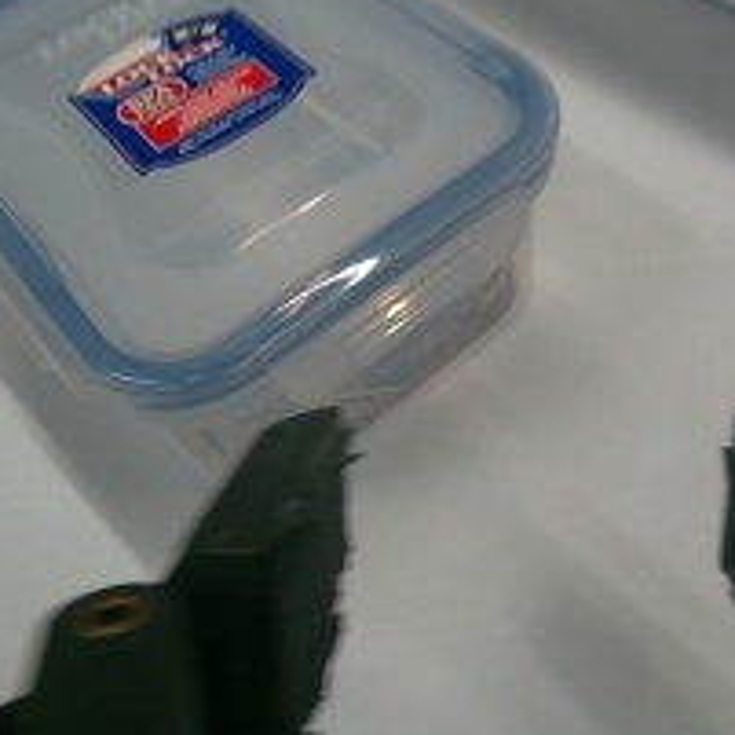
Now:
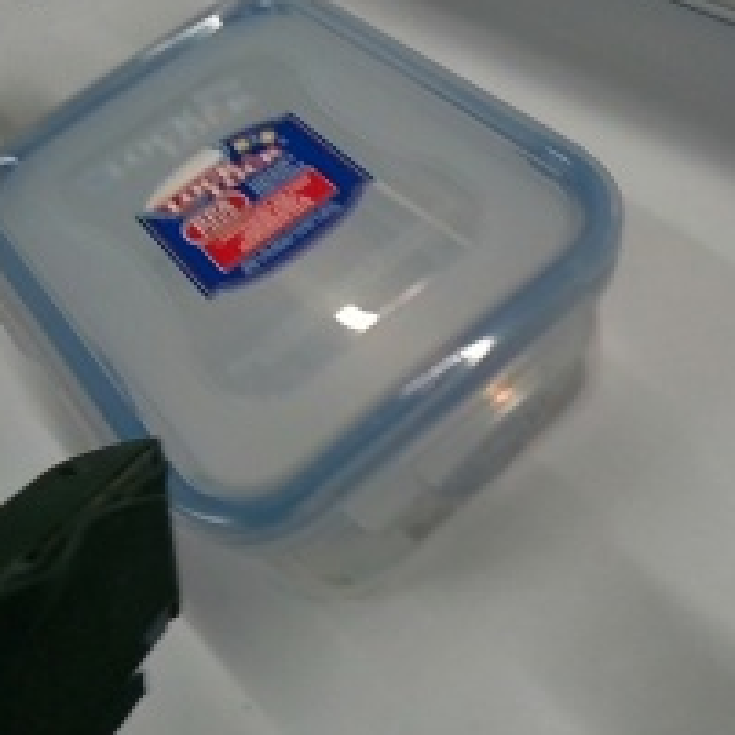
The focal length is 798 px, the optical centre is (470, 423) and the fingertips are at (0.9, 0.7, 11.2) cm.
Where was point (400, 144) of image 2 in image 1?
[344, 43]
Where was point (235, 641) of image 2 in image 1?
[137, 520]
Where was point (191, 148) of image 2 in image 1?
[129, 35]
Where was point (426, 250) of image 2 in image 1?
[365, 140]
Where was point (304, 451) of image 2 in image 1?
[234, 319]
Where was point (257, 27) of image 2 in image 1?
out of view
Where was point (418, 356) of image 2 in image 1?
[355, 236]
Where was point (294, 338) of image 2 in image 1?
[228, 215]
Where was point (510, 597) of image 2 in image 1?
[433, 497]
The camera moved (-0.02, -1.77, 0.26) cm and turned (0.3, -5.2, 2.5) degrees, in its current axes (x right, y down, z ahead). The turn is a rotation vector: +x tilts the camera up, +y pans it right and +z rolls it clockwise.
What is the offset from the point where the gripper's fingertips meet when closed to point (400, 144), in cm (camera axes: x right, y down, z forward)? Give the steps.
Same point in image 1: (344, 43)
Lens distortion: small
Without the rotation = (344, 43) rotated by (-0.3, 5.2, -2.5) degrees = (401, 56)
Shift in y = 56 − 144 = -88 px
Pixels from centre = 56 − 423 = -367 px
Depth = (focal length × move down − pixels from centre × move ahead) / shift = (798 × (-1.77) − (-367) × 0.26) / (-88) = (-1412.46 − (-95.42)) / (-88) = -1317.04 / (-88) = 15.0 cm
Right of the camera = (x − centre x) × depth / focal length = (400 − 470) × 15.0 / 798 = -1.3 cm
Down from the camera = (y − centre y) × depth / focal length = (144 − 423) × 15.0 / 798 = -5.2 cm
From the fingertips = (right, down, depth) − fingertips = (-1.3, -5.2, 15.0) − (0.9, 0.7, 11.2) = (-2.2, -5.9, 3.8) cm
Between the fingers? no
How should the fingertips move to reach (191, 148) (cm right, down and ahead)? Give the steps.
Same point in image 1: (129, 35)
Lens distortion: small
Without the rotation = (129, 35) rotated by (-0.3, 5.2, -2.5) degrees = (197, 66)
Shift in y = 66 − 148 = -82 px
Pixels from centre = 66 − 423 = -357 px
Depth = (focal length × move down − pixels from centre × move ahead) / shift = (798 × (-1.77) − (-357) × 0.26) / (-82) = (-1412.46 − (-92.82)) / (-82) = -1319.64 / (-82) = 16.1 cm
Right of the camera = (x − centre x) × depth / focal length = (191 − 470) × 16.1 / 798 = -5.6 cm
Down from the camera = (y − centre y) × depth / focal length = (148 − 423) × 16.1 / 798 = -5.5 cm
From the fingertips = (right, down, depth) − fingertips = (-5.6, -5.5, 16.1) − (0.9, 0.7, 11.2) = (-6.5, -6.2, 4.9) cm
Between the fingers? no
